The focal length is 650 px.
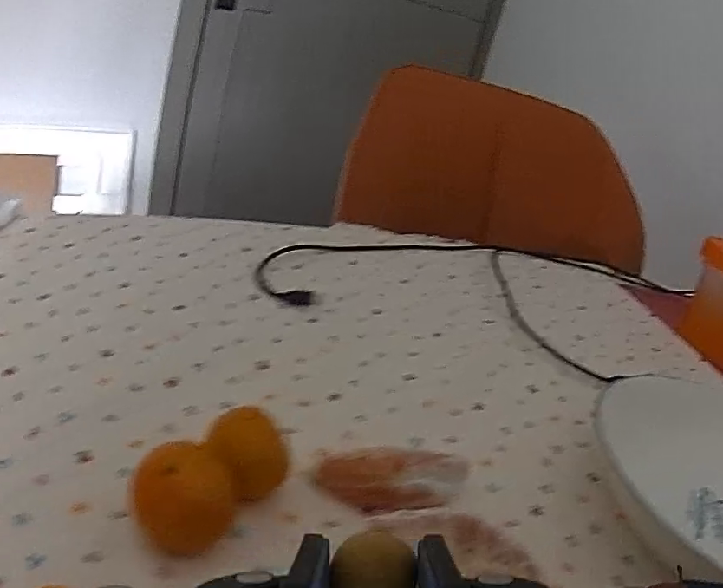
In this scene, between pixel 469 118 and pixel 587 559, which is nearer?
pixel 587 559

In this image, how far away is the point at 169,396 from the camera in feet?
1.034

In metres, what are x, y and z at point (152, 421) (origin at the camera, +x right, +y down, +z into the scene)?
(-0.101, 0.059, 0.293)

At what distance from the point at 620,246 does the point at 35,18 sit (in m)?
1.450

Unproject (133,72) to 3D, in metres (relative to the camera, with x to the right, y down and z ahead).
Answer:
(-0.589, -0.597, 1.554)

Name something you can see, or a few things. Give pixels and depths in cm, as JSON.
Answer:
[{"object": "oranges", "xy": [204, 482], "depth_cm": 21.8}]

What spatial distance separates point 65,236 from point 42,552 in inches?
12.35

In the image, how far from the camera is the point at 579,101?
1.455 m

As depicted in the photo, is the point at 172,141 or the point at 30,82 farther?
the point at 172,141

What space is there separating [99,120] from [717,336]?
153.8 cm

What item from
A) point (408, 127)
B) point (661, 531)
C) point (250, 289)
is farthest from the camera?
point (408, 127)

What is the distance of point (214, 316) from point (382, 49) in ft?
4.976

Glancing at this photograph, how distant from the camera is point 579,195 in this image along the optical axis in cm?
90.0

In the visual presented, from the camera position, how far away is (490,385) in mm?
402

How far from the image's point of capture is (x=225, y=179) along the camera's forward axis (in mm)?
1764

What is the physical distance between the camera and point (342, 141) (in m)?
1.822

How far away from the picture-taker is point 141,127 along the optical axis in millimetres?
1626

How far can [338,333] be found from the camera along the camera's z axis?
41.9 centimetres
